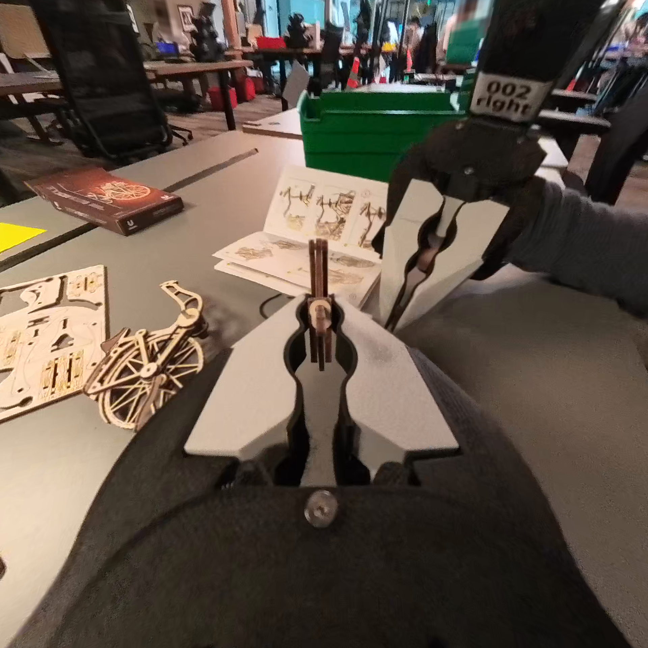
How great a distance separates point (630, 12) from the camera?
11.723 ft

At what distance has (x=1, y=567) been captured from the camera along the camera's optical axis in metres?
0.126

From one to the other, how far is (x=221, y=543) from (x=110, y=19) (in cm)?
232.3

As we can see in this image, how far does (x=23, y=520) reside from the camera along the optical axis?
0.139m

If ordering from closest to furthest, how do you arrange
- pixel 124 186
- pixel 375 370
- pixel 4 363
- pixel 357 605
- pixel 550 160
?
1. pixel 357 605
2. pixel 375 370
3. pixel 4 363
4. pixel 124 186
5. pixel 550 160

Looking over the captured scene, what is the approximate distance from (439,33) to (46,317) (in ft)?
17.388

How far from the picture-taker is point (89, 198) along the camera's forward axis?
0.367 meters

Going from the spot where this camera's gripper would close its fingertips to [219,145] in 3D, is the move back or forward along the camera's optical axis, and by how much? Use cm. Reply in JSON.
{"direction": "forward", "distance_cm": 47.2}

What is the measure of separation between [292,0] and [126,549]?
7.599 meters

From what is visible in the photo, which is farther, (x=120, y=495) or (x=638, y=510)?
(x=638, y=510)

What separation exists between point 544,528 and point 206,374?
88mm

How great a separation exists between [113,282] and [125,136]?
202.2 cm

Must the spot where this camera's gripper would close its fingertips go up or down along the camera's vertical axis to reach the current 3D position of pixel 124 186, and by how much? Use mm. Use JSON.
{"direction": "up", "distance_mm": 186}

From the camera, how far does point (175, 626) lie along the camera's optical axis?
0.038 meters

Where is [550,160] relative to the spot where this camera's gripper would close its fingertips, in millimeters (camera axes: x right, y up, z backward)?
(458, 315, -398)

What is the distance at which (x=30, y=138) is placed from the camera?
3.251 metres

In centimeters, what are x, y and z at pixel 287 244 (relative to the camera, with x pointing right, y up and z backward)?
(-4.2, 9.1, -31.1)

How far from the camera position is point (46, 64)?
1.735 m

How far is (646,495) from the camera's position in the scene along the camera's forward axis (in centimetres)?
14.8

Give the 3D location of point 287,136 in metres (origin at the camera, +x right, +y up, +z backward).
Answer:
(-0.091, 0.472, -0.686)

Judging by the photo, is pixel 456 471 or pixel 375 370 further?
pixel 375 370

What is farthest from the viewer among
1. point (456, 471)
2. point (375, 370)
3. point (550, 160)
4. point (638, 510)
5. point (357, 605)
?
point (550, 160)

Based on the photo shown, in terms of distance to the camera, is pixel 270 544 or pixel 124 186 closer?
pixel 270 544

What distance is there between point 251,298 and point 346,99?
496 mm

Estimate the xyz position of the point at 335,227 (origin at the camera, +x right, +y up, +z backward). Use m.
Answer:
(0.013, 0.111, -0.314)

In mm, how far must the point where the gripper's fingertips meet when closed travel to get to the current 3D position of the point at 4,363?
246

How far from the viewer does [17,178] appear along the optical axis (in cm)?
235.9
